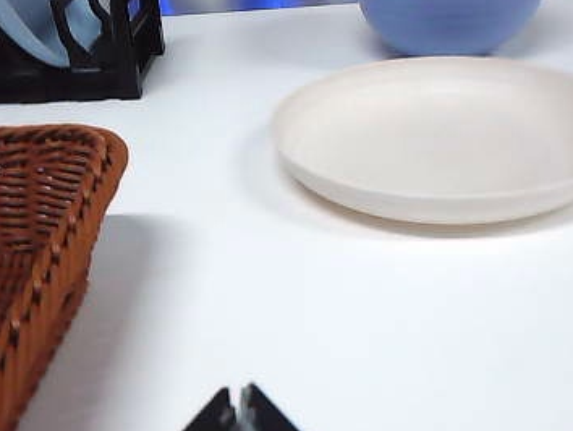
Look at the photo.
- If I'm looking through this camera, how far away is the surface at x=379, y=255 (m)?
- 0.36 metres
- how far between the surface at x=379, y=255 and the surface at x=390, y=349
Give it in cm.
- 7 centimetres
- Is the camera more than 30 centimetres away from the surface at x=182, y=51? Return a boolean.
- true
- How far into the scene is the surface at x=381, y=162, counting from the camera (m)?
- 0.44 metres
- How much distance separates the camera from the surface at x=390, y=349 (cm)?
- 30 centimetres
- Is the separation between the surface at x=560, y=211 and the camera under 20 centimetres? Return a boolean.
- false
